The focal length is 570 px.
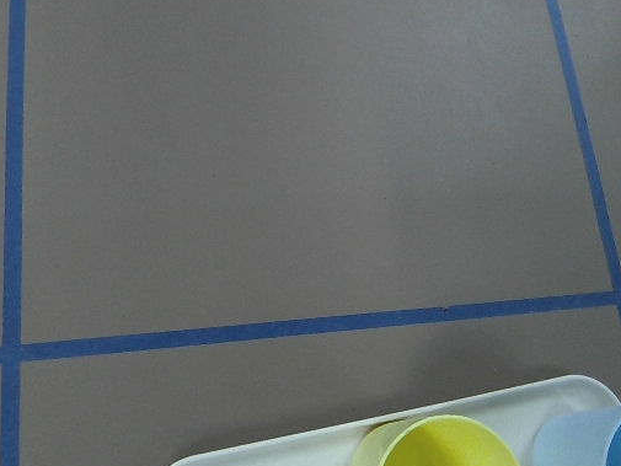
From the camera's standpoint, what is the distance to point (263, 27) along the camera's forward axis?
40.7cm

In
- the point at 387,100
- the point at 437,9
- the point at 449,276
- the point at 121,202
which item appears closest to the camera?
the point at 121,202

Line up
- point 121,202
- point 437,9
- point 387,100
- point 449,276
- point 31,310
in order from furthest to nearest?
point 437,9, point 387,100, point 449,276, point 121,202, point 31,310

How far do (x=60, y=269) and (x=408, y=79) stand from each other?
0.885 ft

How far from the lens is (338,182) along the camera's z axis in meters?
0.388

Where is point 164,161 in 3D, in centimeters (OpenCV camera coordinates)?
(-9.5, -4.6, 36.9)

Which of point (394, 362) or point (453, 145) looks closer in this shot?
point (394, 362)

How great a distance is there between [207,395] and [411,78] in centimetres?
26.2

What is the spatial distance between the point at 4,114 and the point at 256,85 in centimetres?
16.2

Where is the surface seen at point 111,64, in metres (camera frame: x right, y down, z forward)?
(-0.132, -0.112, 0.379)

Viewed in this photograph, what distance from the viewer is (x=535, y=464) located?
35.9cm

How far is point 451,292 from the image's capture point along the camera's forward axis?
1.256 feet

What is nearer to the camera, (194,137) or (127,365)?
(127,365)

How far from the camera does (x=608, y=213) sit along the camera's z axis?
420mm

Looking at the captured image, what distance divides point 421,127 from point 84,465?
305 millimetres

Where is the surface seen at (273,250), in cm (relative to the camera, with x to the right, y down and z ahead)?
(-2.4, 1.1, 36.8)

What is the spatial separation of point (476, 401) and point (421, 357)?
0.142 ft

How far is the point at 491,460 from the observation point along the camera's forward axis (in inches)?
11.67

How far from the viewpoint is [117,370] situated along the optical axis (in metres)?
0.333

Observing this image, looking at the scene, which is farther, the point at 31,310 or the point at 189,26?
the point at 189,26

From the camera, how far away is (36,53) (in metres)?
0.372

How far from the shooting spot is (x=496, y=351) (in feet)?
1.241

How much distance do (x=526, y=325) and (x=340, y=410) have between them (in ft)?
0.462
